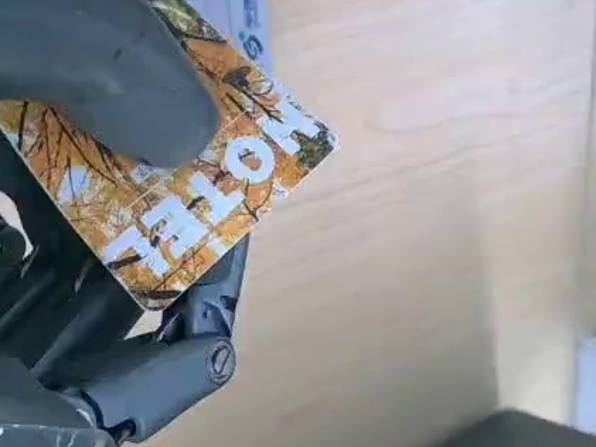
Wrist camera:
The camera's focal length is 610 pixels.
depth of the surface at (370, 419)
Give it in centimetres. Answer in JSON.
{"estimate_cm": 39.0}
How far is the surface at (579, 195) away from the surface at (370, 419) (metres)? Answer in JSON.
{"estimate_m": 0.201}
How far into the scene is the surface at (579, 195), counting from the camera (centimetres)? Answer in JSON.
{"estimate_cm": 43.6}
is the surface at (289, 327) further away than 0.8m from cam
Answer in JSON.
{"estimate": false}
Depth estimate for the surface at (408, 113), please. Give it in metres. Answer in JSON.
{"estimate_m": 0.335}
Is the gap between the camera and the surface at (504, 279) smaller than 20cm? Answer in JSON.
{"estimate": false}
